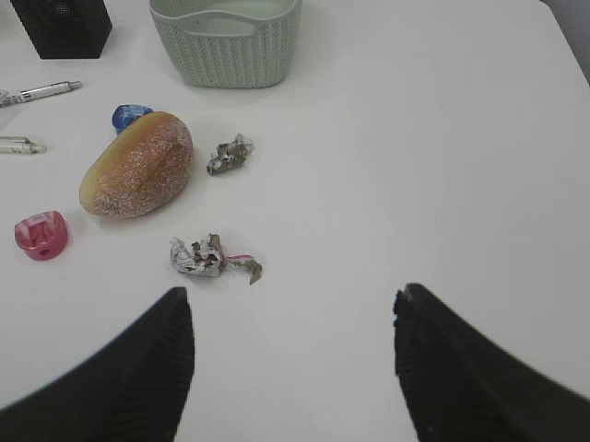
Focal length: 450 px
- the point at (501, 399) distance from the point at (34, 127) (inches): 20.6
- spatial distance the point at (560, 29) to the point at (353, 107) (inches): 14.3
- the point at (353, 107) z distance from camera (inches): 19.6
